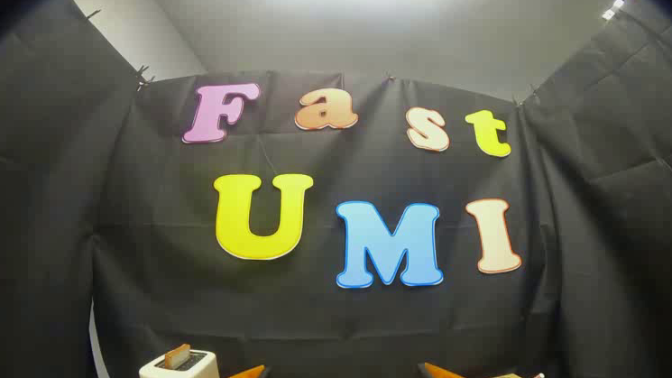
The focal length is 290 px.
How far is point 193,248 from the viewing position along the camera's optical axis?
782 millimetres

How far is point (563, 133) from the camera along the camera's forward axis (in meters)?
0.812

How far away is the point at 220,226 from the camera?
2.696 feet

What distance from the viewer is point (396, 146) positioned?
0.987 metres

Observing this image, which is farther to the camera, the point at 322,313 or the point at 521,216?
the point at 521,216

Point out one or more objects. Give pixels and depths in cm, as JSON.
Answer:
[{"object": "white toaster", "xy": [178, 373], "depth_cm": 37.0}]

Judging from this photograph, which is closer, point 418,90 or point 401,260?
point 401,260

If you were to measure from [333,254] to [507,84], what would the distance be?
184.8 cm

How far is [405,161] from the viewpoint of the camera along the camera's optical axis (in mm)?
963

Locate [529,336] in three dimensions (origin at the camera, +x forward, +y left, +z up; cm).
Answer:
(68.0, -65.5, -52.3)

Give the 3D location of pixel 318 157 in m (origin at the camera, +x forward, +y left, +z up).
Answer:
(0.951, 0.056, 0.120)

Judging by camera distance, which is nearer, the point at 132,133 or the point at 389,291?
the point at 389,291

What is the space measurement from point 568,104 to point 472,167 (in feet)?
1.710

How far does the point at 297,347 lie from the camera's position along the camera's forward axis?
0.681 metres

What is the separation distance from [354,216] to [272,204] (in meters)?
0.248

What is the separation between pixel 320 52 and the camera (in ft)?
5.916

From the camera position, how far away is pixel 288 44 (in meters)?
1.763

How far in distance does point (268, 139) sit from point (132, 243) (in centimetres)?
60.7
